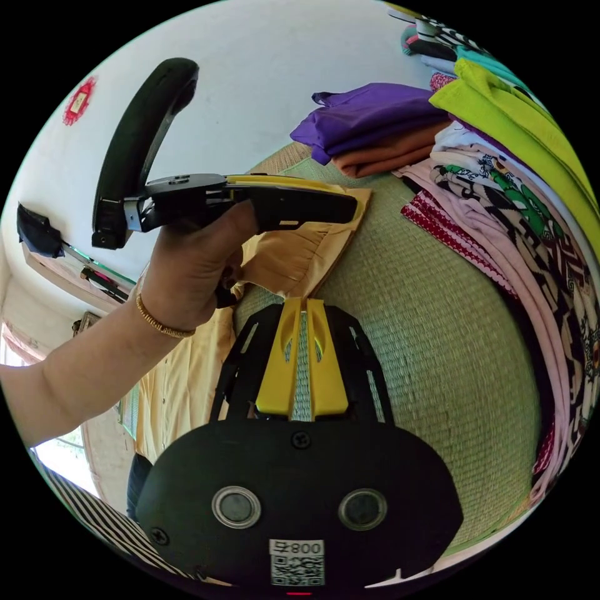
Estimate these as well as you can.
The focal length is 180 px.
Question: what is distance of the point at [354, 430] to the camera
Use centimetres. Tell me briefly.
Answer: The point at [354, 430] is at a depth of 4.6cm.

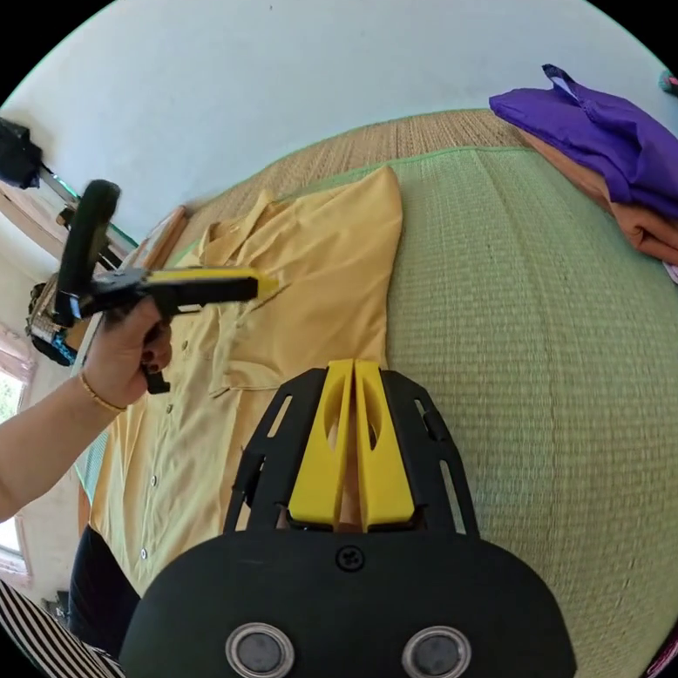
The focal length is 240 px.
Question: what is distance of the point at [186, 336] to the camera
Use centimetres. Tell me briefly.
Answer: The point at [186, 336] is at a depth of 35.3cm.

